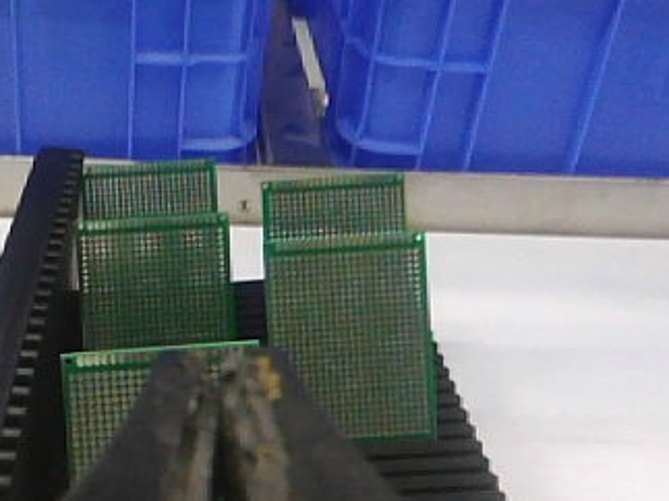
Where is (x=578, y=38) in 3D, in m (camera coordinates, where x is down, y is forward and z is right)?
(-0.119, 0.582, 0.135)

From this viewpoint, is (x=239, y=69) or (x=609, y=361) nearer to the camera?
(x=609, y=361)

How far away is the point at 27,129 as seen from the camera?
0.563 m

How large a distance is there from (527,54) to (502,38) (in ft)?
0.064

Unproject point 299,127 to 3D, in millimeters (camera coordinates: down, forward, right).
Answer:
(-77, 637, -22)

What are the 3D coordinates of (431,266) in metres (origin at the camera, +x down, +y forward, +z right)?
(0.008, 0.582, 0.054)

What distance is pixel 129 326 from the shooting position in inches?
15.45

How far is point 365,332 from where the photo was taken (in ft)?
1.237

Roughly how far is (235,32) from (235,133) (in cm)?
6.6

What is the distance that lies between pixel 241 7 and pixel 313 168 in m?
0.111

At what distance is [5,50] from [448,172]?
26.7 cm

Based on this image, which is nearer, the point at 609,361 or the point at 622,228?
the point at 609,361

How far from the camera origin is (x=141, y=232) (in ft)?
1.269

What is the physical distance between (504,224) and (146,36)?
0.247 m

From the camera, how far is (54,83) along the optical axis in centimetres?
54.9

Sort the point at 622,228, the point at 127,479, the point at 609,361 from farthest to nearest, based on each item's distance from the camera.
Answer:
the point at 622,228
the point at 609,361
the point at 127,479

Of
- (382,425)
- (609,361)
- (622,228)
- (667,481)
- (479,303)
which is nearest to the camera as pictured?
(382,425)

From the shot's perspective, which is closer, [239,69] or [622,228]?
[239,69]

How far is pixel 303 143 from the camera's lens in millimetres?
620

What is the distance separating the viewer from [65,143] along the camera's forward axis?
57.3cm

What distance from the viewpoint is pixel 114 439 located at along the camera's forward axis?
0.099m

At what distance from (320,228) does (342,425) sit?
0.276 feet

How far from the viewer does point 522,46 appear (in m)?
0.580
